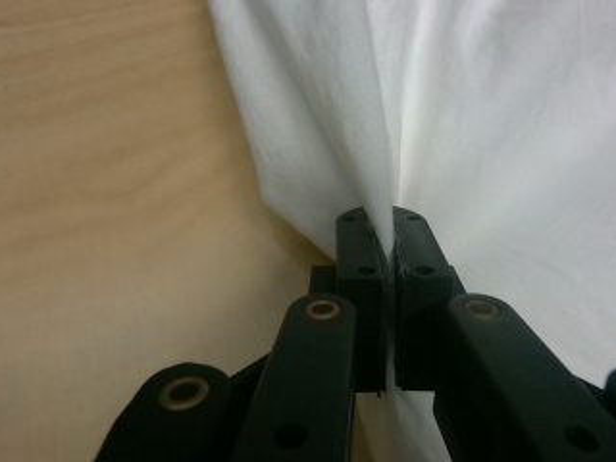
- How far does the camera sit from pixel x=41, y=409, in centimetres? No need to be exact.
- 11 cm
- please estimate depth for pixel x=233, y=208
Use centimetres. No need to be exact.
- 14 cm
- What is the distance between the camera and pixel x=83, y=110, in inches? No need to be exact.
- 6 in
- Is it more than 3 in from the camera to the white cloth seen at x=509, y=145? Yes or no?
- yes
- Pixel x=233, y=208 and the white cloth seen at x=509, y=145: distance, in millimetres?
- 99 mm
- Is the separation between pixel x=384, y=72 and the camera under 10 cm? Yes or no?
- no
